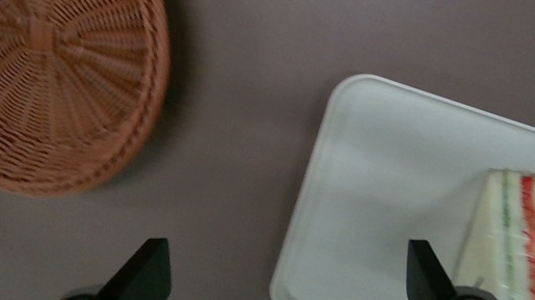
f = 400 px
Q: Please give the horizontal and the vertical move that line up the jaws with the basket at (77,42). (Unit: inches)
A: 8.7 inches left, then 3.3 inches up
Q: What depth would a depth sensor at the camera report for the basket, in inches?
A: 15.1 inches
